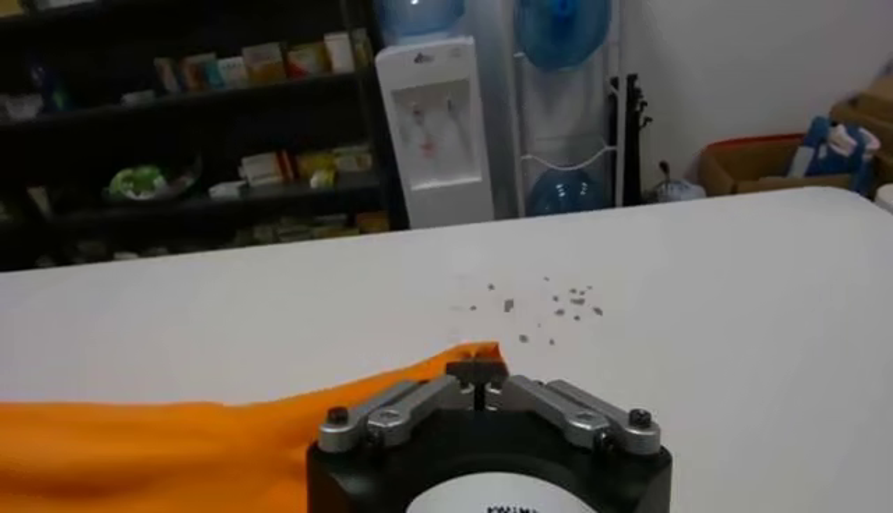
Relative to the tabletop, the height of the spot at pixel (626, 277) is 0.0 cm.
